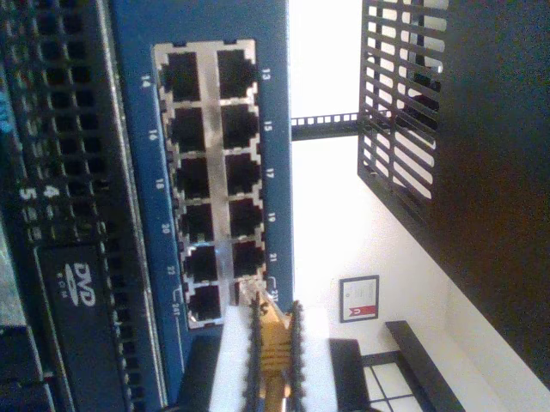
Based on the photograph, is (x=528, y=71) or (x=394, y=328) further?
(x=394, y=328)

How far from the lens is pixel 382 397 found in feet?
14.52

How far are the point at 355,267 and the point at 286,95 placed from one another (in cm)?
452.6

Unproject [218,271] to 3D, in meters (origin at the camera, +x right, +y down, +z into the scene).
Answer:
(-0.020, 0.021, 0.165)

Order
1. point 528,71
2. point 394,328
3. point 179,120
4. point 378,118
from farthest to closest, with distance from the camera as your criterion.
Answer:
point 394,328 > point 378,118 > point 528,71 > point 179,120

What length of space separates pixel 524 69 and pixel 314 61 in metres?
2.13

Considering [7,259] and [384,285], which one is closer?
[7,259]

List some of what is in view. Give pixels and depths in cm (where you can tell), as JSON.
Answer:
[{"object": "yellow-orange cable", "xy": [271, 357]}, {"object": "blue switch", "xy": [132, 129], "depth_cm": 14.1}, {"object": "DVD-ROM drive", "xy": [76, 287], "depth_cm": 14.5}]

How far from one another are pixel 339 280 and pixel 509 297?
14.203ft

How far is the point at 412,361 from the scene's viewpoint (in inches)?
183.46

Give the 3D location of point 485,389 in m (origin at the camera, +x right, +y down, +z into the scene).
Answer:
(1.717, 1.558, 4.426)

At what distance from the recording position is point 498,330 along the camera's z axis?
0.35 m

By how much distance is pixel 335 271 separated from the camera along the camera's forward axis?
4.54 meters

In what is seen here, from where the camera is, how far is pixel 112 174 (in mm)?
135

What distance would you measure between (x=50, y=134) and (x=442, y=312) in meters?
5.33

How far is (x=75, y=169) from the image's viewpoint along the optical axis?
0.13 meters

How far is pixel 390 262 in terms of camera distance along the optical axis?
4676mm

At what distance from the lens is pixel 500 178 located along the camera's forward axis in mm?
326
